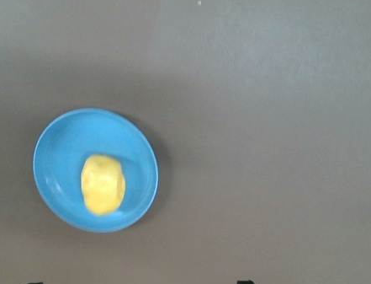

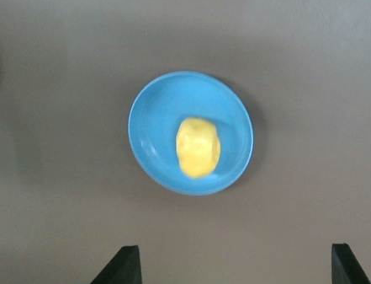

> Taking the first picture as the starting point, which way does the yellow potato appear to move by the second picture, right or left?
right
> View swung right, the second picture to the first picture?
yes
